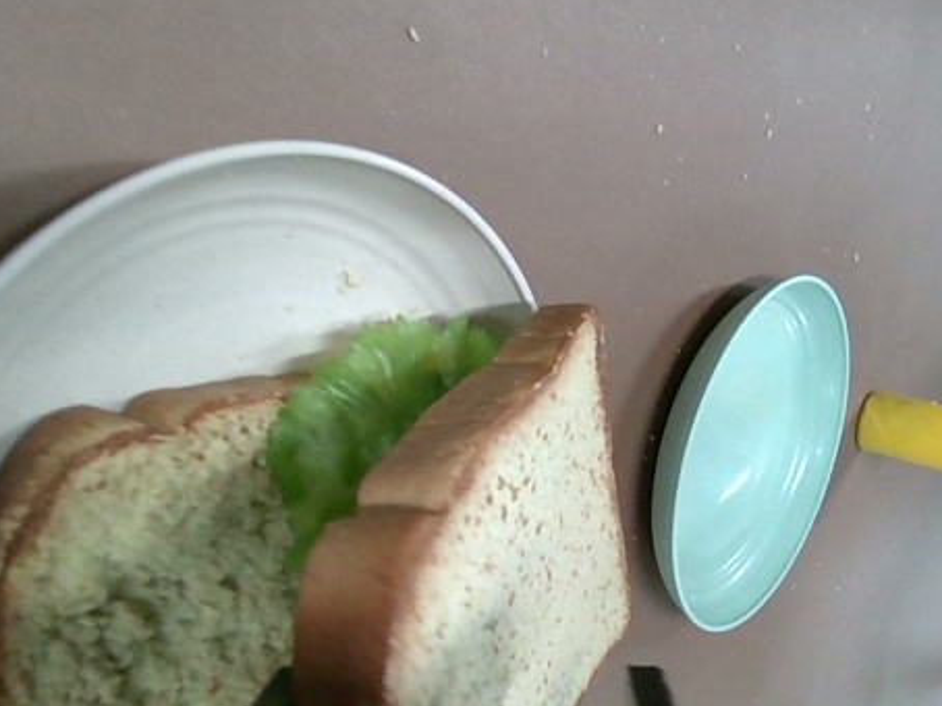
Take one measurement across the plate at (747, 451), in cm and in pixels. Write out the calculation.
True size ≈ 19.3 cm
Edge pixels: (691, 620), (805, 277)
Size in the image = sqrt((805 - 691)^2 + (620 - 277)^2) = 361 px
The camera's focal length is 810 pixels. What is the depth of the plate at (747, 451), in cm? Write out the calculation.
Depth = focal length * true size / size in the image = 810 * 19.3 / 361 = 43.3 cm
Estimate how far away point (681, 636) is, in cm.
47.8
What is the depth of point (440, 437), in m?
0.171
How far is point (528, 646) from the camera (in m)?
0.186
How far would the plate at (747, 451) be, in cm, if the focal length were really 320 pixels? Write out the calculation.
Depth = focal length * true size / size in the image = 320 * 19.3 / 361 = 17.1 cm
